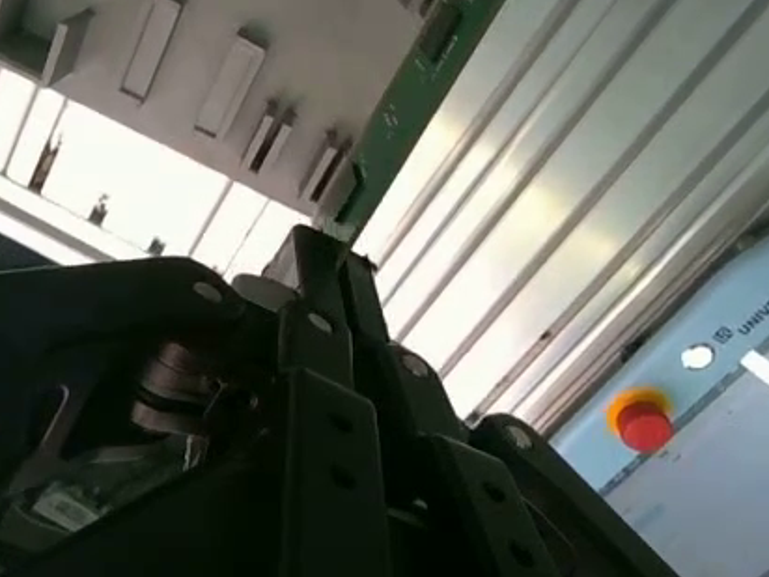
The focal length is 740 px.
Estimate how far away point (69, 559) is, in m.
0.068
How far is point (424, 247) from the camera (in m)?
0.439
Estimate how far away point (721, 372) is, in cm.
42.7
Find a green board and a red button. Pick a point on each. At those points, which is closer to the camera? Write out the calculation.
Green board: at (467, 6), depth ≈ 15.9 cm
Red button: at (644, 426), depth ≈ 42.7 cm
Depths: 15.9 < 42.7
Answer: green board
